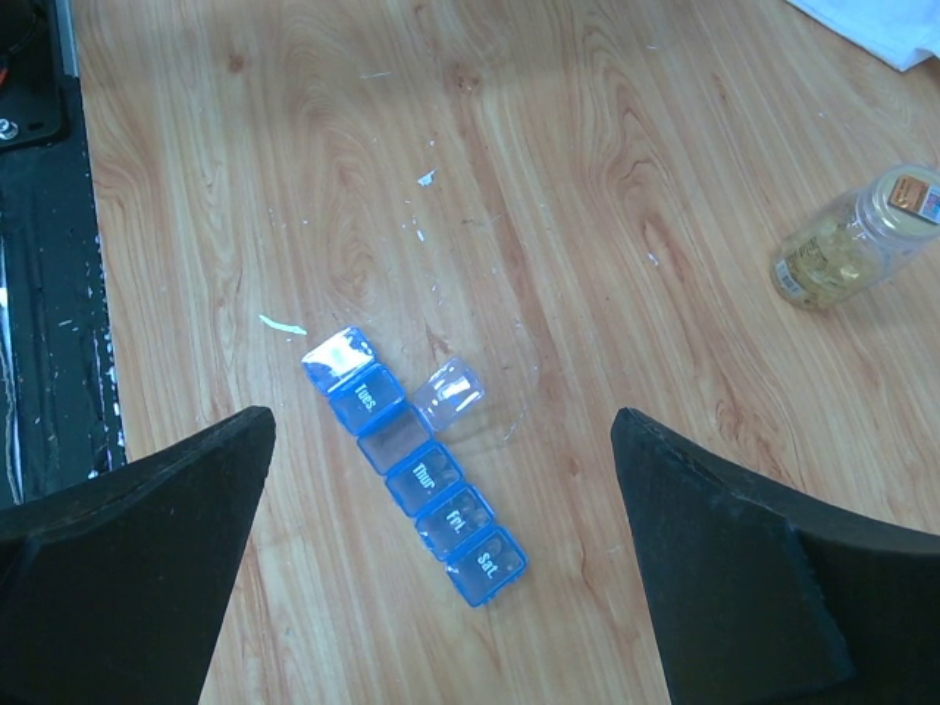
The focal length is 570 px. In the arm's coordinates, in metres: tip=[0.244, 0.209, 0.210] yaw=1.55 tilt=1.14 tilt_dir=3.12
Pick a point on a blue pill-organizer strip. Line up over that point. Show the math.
Blue pill-organizer strip: pixel (456, 522)
Spot straight below the gripper: (456, 468)
Gap right in the image ~ 0.000 m
Gap up in the image ~ -0.029 m
Image right, in the arm's axes = (cos(yaw), sin(yaw)) = (cos(1.55), sin(1.55)) = (0.021, 1.000)
Image up, in the arm's axes = (-sin(yaw), cos(yaw)) = (-1.000, 0.021)
Move = gap right * image right + gap up * image up = 0.000 * (0.021, 1.000) + (-0.029) * (-1.000, 0.021) = (0.029, -0.001) m
New position = tip + move = (0.244, 0.209) + (0.029, -0.001) = (0.273, 0.208) m
Length of the move = sqrt(0.029**2 + (-0.001)**2) = 0.029 m
Lined up to begin with (within 0.02 m)? 0.029 >= 0.02, so no
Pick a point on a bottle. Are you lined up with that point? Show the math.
Bottle: pixel (876, 226)
Spot straight below the gripper: (456, 468)
Gap right in the image ~ 0.208 m
Gap up in the image ~ 0.110 m
Image right, in the arm's axes = (cos(yaw), sin(yaw)) = (cos(1.55), sin(1.55)) = (0.021, 1.000)
Image up, in the arm's axes = (-sin(yaw), cos(yaw)) = (-1.000, 0.021)
Move = gap right * image right + gap up * image up = 0.208 * (0.021, 1.000) + 0.110 * (-1.000, 0.021) = (-0.106, 0.210) m
New position = tip + move = (0.244, 0.209) + (-0.106, 0.210) = (0.138, 0.419) m
Length of the move = sqrt((-0.106)**2 + 0.210**2) = 0.235 m
Lined up (within 0.02 m)? 0.235 >= 0.02, so no
